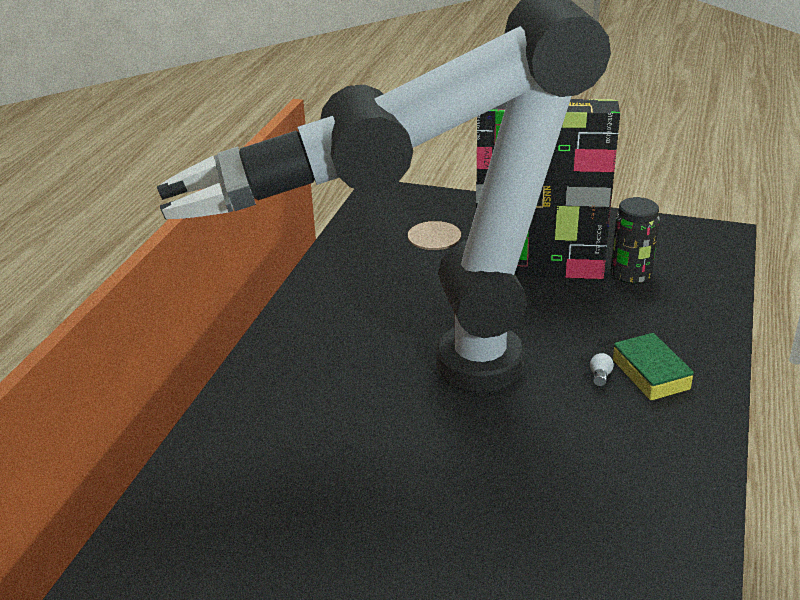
Of the two, the coaster near (434, 235) and the bulb near (601, 368), the farther is the coaster.
Of the two, the spot at (275, 70) and the jar near (635, 240), the farther is the spot at (275, 70).
Of the two, the spot at (482, 249) and the spot at (556, 194), the farther is the spot at (556, 194).
Of the two, the spot at (699, 336) and the spot at (614, 201), the farther is the spot at (614, 201).
Of the two, the sponge near (652, 366) and the spot at (727, 214), the farther is the spot at (727, 214).
The distance of the jar near (635, 240) from the coaster near (434, 235) is about 0.34 meters.
The range from the camera to the spot at (701, 305) is 1.45 meters.
